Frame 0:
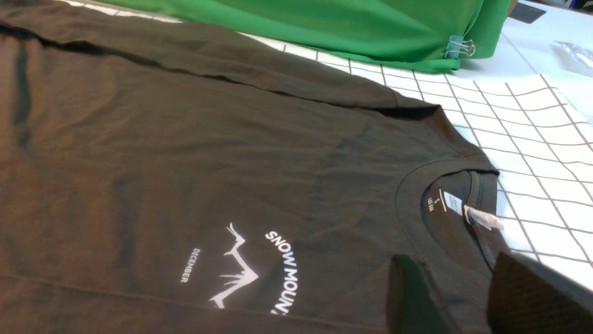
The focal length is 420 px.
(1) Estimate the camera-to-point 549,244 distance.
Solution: Approximately 12.9 inches.
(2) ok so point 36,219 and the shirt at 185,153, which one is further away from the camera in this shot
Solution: The shirt at 185,153 lies farther out.
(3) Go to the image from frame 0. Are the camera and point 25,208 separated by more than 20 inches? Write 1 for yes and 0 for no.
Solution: 0
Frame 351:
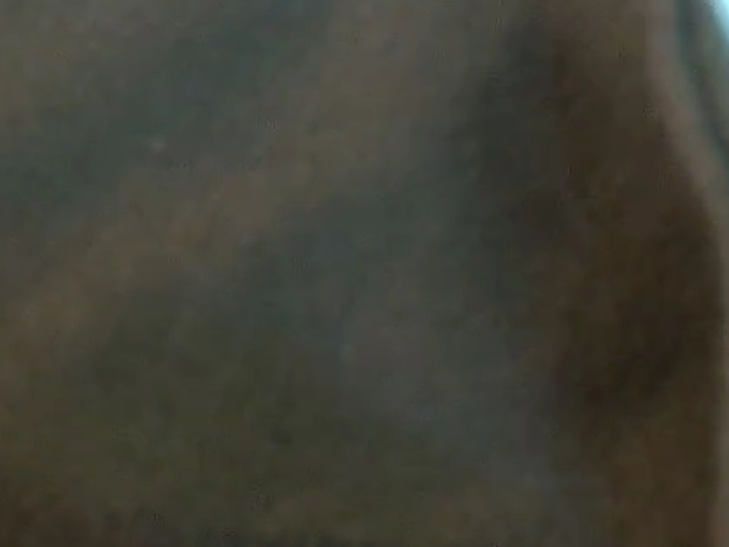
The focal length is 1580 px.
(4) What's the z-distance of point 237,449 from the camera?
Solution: 4.9 inches, roughly.
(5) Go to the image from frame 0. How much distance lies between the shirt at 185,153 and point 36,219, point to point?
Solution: ~4.4 inches
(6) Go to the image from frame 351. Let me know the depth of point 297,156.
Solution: I'd say 5.1 inches.
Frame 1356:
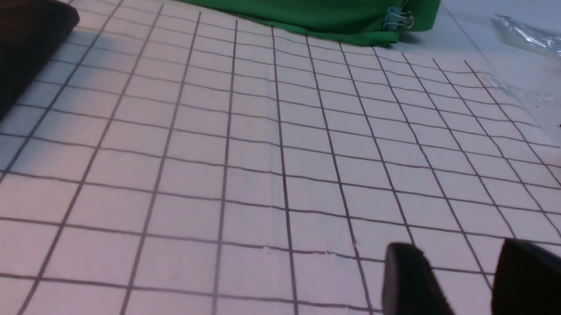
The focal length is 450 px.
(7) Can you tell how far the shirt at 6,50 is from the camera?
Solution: The shirt at 6,50 sits about 14.7 inches away.
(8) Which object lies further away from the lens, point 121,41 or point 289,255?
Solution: That would be point 121,41.
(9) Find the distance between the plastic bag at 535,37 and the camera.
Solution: Roughly 32.5 inches.
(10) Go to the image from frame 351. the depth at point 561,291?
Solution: Depth: 5.1 inches.
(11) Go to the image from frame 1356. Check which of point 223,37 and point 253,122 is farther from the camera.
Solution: Point 223,37 sits farther back.
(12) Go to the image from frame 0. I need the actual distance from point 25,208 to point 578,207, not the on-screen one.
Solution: approx 17.3 inches
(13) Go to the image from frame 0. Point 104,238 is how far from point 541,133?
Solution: It's about 18.5 inches.
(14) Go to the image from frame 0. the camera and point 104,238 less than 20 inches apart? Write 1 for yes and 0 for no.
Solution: 1
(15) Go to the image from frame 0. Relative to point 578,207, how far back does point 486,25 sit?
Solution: Around 5.9 inches deeper.
